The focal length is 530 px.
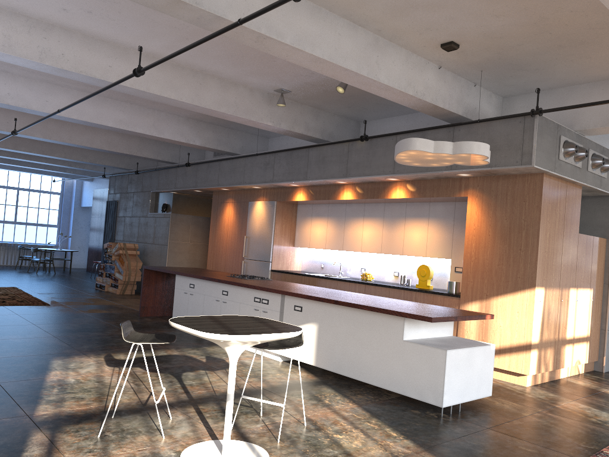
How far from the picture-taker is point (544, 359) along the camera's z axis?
22.5 feet

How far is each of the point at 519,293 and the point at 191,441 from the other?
14.9 feet

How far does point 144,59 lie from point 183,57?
514 mm

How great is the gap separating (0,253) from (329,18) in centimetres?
1904

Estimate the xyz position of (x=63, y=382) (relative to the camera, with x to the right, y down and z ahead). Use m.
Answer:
(-2.62, 1.42, 5.25)

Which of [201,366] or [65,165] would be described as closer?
[201,366]

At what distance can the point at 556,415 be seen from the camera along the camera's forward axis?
215 inches

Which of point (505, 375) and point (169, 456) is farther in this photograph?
point (505, 375)

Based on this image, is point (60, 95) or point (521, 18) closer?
point (521, 18)

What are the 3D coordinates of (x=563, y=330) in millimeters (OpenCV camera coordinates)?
(3243, 1240, 7216)

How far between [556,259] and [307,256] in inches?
211

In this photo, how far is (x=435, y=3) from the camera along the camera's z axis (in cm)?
507

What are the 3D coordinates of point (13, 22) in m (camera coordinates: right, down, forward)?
(-3.60, -2.49, 6.04)

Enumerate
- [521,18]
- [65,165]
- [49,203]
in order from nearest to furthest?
[521,18]
[65,165]
[49,203]

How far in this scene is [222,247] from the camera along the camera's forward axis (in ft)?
39.8

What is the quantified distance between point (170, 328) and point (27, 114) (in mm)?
6130

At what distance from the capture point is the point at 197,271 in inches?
378

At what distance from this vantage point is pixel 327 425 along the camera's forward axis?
181 inches

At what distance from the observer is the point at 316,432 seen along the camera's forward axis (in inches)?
173

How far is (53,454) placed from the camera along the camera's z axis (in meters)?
3.56

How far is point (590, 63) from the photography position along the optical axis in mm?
6216

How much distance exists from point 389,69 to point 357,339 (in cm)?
310

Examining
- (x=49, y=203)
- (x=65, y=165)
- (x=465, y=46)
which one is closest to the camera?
(x=465, y=46)
